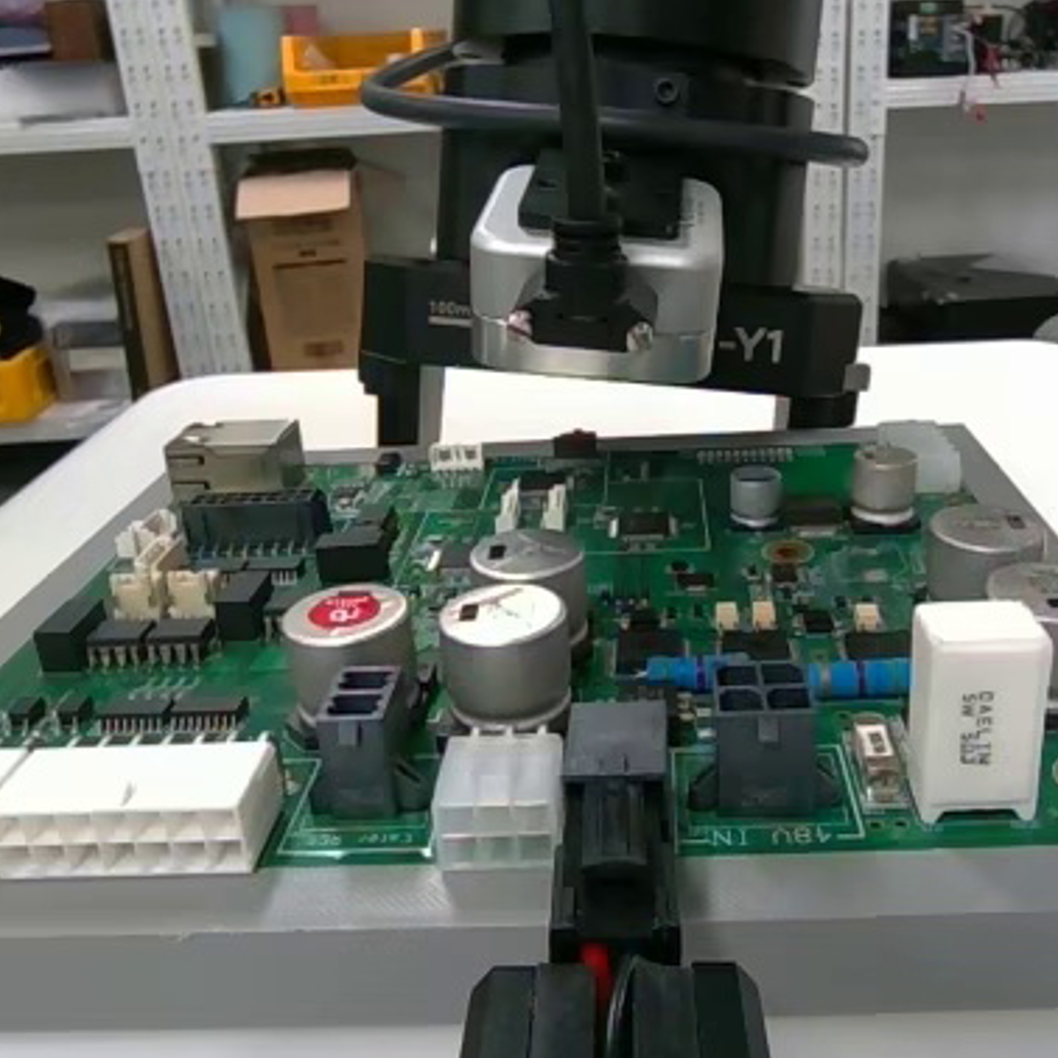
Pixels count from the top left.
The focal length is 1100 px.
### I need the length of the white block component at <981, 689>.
0.025 m.

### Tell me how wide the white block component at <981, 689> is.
0.016 m.

